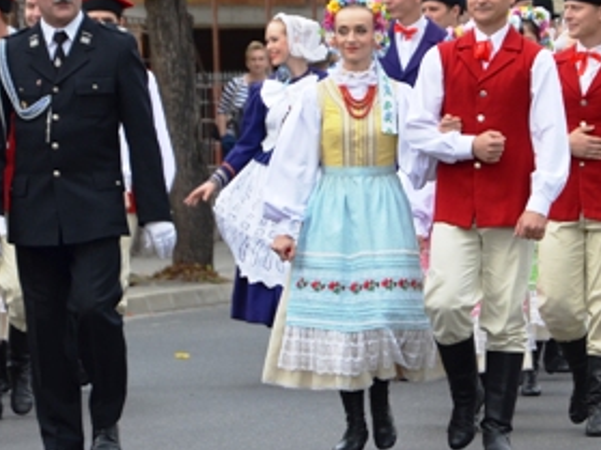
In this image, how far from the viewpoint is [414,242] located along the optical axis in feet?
38.1

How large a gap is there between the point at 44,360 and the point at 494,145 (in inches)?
75.2

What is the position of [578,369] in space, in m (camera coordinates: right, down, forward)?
(1.18, 0.61, 12.42)

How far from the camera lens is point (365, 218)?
37.7 ft

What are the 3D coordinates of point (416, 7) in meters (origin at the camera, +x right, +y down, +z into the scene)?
(0.56, -1.05, 14.16)

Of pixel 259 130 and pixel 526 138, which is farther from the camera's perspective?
pixel 259 130

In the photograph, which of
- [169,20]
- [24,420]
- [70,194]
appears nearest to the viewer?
[70,194]

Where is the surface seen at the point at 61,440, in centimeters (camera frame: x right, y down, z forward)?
(-90, 81, 1110)

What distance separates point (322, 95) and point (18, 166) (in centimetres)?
127

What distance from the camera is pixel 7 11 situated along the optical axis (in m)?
13.6

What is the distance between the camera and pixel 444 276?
37.4 ft

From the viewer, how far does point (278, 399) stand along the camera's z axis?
1411 cm

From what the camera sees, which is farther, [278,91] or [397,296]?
[278,91]

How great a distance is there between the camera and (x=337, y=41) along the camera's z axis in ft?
38.7

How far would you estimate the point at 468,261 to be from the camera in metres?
11.4

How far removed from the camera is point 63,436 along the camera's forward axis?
11.1 meters

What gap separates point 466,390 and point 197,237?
1177 cm

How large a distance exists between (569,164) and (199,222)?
38.1ft

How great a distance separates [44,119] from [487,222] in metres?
1.76

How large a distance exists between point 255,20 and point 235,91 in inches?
698

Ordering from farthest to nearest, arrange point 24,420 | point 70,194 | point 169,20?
point 169,20, point 24,420, point 70,194

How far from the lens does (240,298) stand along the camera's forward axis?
15.6 metres

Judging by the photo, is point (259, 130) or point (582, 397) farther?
point (259, 130)
